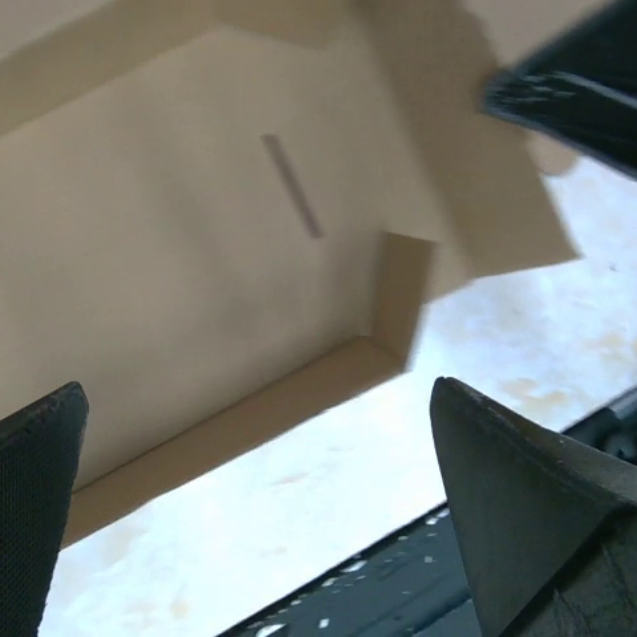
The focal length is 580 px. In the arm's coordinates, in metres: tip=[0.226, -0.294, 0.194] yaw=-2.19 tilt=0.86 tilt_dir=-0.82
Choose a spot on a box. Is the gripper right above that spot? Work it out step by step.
Box: pixel (167, 215)
Spot straight below the gripper: (188, 342)
Offset right in the picture: about -0.012 m
Offset up in the picture: about 0.070 m
Picture right, in the arm's axes = (cos(yaw), sin(yaw)) = (cos(-2.19), sin(-2.19)) = (-0.580, -0.814)
Picture up, in the arm's axes = (-sin(yaw), cos(yaw)) = (0.814, -0.580)
Move = offset right * picture right + offset up * picture up = -0.012 * (-0.580, -0.814) + 0.070 * (0.814, -0.580) = (0.064, -0.031) m
Target = tip + move = (0.226, -0.294) + (0.064, -0.031) = (0.290, -0.325) m
Length of the move = sqrt(0.064^2 + (-0.031)^2) = 0.071 m
Lined up (within 0.02 m)? 0.071 >= 0.02, so no
